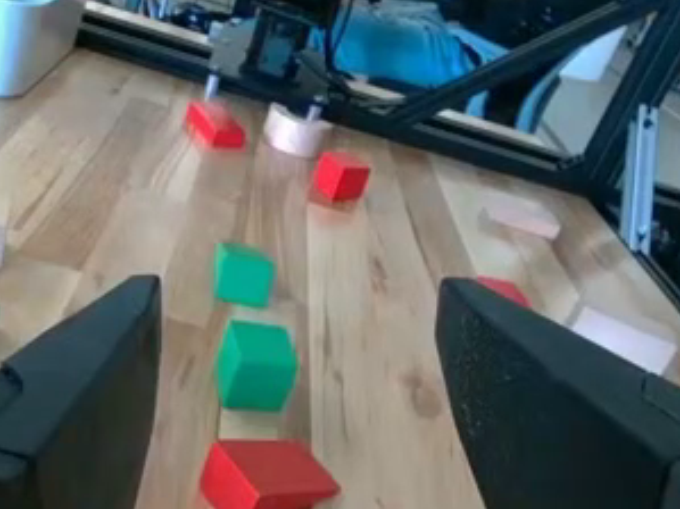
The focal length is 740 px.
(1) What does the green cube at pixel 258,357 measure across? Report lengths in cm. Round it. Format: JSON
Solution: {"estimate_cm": 4}
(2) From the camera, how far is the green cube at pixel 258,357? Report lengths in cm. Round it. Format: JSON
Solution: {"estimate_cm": 35}
